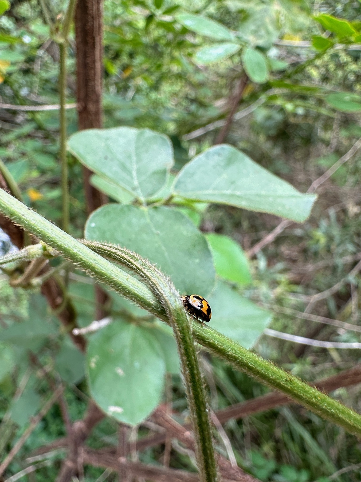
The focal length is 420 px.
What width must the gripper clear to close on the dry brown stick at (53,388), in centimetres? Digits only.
0.7

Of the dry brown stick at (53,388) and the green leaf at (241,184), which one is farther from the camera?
dry brown stick

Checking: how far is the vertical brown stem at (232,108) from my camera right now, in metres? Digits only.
0.272

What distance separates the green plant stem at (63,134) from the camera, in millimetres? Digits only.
173

